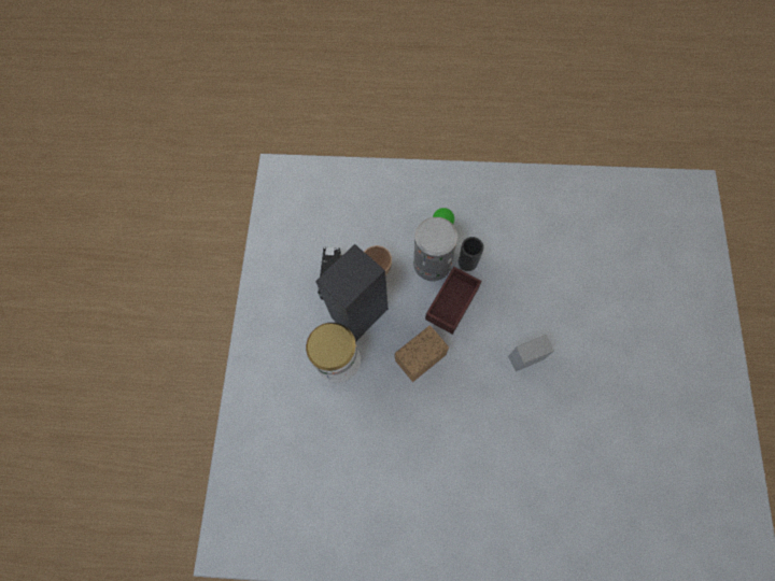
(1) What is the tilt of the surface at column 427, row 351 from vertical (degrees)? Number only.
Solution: 90
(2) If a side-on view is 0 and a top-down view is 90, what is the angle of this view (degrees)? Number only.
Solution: 71
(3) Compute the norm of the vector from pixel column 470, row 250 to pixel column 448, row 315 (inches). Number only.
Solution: 4.8
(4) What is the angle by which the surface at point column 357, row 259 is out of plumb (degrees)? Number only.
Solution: 90
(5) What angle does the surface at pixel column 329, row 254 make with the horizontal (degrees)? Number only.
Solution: 0
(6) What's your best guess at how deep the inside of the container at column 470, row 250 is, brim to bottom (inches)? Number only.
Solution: 2.2
